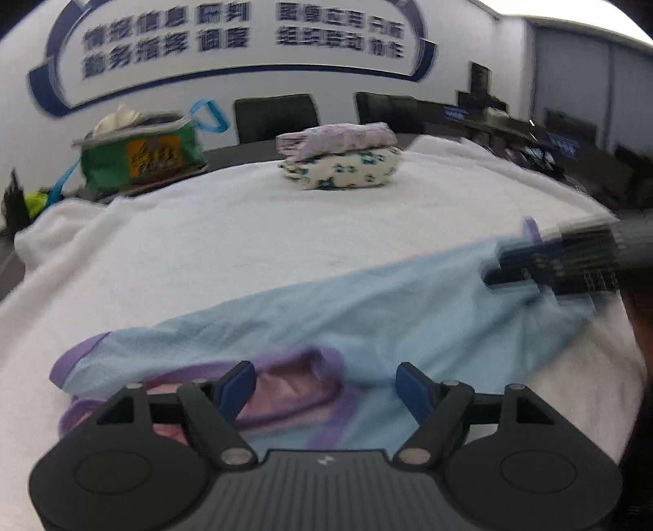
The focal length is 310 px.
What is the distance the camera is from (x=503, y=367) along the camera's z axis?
0.169m

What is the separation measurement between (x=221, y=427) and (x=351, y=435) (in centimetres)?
8.3

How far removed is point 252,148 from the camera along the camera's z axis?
0.811 meters

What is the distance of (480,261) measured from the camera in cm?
25.5

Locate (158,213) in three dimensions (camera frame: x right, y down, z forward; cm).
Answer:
(-25.2, -12.3, 39.3)

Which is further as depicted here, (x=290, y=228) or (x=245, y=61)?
(x=245, y=61)

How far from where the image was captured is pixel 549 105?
8.480 feet

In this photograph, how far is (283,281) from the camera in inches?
9.83

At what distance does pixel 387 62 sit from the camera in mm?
2353

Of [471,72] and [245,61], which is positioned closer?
[245,61]

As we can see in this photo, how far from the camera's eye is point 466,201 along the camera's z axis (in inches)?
16.83

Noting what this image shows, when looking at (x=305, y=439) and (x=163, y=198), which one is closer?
(x=305, y=439)

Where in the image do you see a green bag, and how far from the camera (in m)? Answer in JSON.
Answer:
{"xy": [143, 157], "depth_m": 0.506}

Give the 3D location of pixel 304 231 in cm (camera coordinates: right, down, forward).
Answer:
(-2.4, -6.9, 32.5)

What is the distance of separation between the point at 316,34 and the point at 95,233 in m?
2.751

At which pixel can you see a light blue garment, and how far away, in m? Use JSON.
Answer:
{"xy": [367, 311], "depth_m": 0.205}

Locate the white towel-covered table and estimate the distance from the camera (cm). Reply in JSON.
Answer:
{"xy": [245, 237], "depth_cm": 31.7}

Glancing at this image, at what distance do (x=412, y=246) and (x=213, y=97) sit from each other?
2.441 metres

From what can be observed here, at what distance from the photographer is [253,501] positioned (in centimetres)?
4.6

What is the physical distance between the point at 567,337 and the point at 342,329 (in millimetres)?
186
